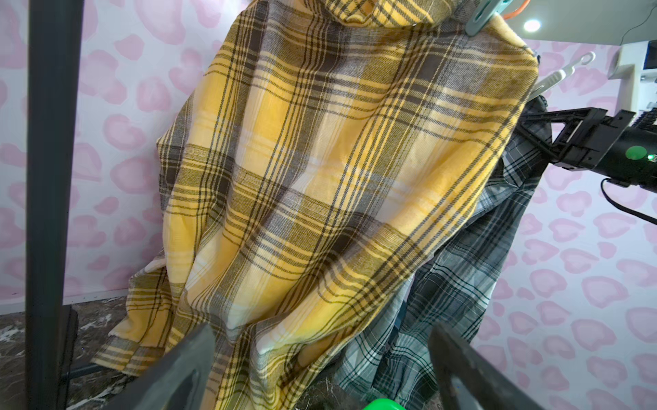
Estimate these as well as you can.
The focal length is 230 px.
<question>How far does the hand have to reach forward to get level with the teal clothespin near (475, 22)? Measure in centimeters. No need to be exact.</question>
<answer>19</answer>
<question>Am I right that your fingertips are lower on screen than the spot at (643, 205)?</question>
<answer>yes</answer>
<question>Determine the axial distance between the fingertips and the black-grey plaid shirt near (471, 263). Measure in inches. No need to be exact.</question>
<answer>9</answer>
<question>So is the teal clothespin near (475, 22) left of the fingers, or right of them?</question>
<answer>right</answer>
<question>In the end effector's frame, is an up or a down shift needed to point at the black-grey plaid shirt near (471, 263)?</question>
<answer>down</answer>
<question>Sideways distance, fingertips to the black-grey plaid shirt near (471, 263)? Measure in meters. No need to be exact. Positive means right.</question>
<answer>+0.25</answer>
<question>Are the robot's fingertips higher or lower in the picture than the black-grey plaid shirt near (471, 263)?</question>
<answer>lower</answer>
